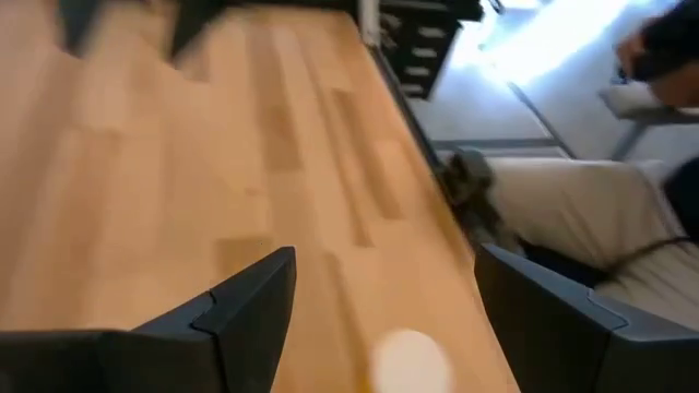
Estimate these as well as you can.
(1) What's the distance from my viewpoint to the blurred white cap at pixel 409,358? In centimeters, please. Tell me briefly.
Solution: Its depth is about 27.1cm.
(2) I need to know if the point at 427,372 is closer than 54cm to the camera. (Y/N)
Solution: Y.
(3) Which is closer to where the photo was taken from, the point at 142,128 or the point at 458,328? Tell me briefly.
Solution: The point at 458,328 is closer.
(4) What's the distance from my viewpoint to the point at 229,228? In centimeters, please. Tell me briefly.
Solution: Close to 31.0cm.
